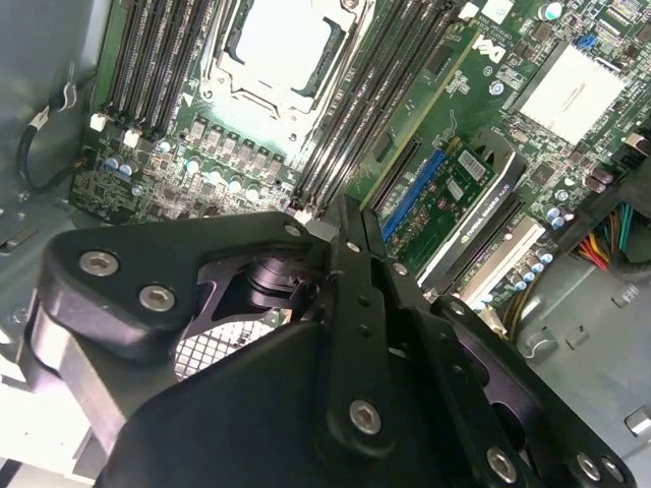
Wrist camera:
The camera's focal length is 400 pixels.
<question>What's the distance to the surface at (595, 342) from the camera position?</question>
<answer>0.241 metres.</answer>
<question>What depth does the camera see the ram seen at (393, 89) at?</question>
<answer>0.235 metres.</answer>
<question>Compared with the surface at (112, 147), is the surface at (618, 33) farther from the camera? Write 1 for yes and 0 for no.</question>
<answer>0</answer>
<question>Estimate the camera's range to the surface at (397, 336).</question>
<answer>0.107 metres.</answer>
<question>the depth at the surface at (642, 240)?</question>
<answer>0.234 metres.</answer>
